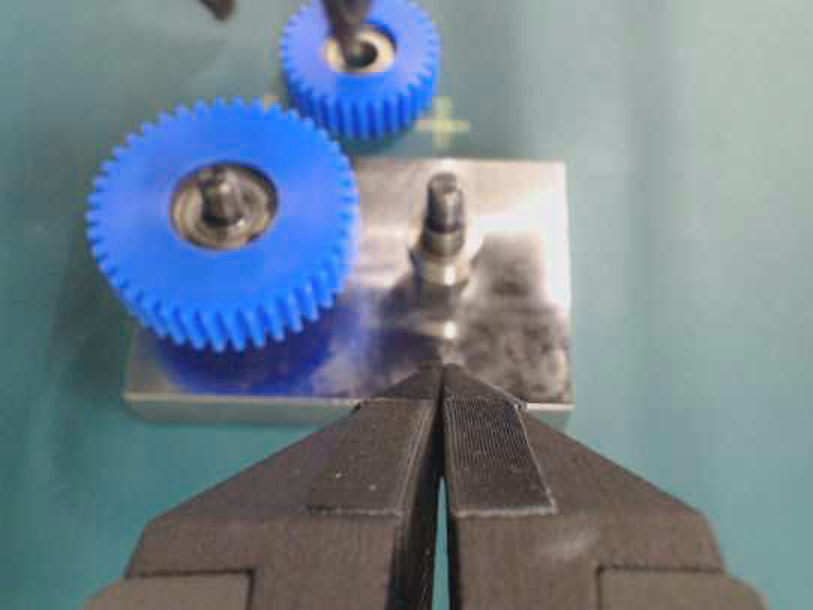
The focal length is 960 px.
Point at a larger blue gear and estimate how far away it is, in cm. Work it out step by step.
Pixel: (225, 225)
Edge pixels: (89, 225), (357, 225)
Span in the image = 357 - 89 = 268 px
Actual span: about 7.9 cm
Depth = focal length * actual span / span in the image = 960 * 7.9 / 268 = 28.3 cm
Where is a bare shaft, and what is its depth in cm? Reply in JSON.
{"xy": [443, 209], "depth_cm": 26.9}
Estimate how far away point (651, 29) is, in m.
0.418
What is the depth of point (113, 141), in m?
0.381
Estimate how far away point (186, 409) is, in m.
0.314
